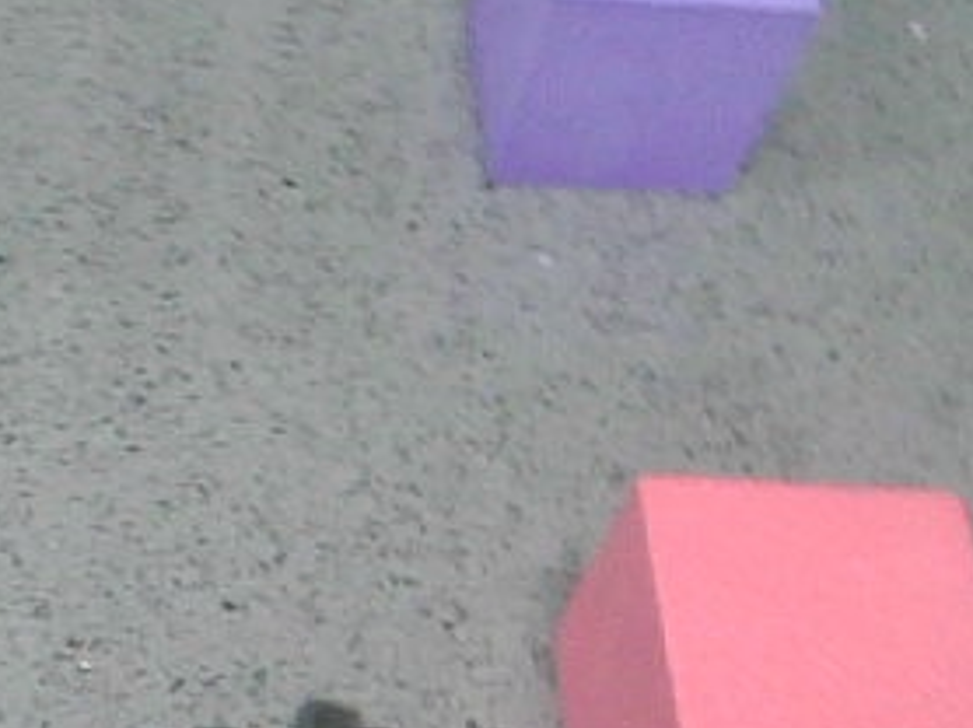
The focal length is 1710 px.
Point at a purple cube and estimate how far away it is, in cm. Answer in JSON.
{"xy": [645, 8], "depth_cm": 37.7}
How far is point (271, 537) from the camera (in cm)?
35.4
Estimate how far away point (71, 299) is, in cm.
38.5
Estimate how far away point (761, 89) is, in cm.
39.9
